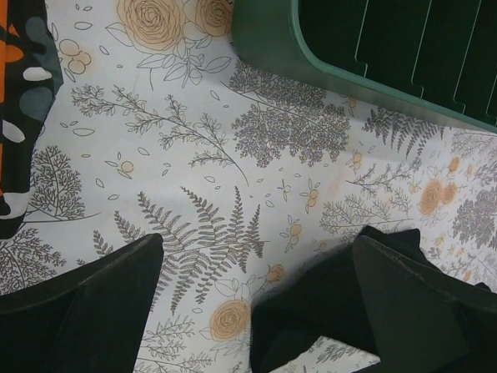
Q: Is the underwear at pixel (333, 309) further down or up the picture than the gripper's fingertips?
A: down
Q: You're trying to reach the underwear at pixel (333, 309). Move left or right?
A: right
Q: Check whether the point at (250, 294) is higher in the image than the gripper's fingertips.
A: no
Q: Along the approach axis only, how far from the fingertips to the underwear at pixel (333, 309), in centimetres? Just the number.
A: 4.0
